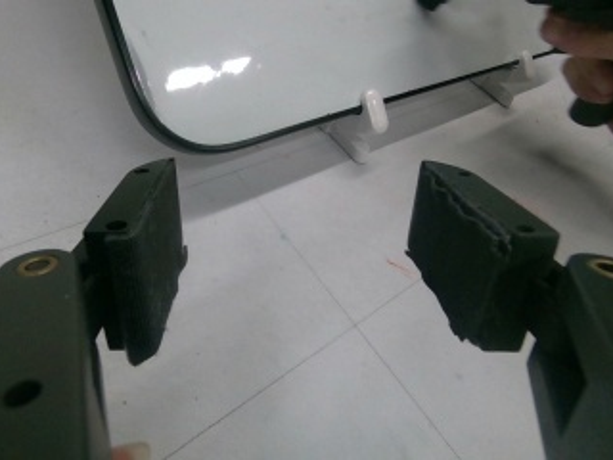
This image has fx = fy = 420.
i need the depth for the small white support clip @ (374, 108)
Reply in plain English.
The camera is 21.5cm from the small white support clip @ (374, 108).
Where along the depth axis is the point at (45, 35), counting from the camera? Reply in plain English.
It's about 21.6cm away.
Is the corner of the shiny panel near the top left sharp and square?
No, it's rounded.
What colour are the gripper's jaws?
Black
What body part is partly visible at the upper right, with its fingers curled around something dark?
Hand
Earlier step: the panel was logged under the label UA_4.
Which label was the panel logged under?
UA_4
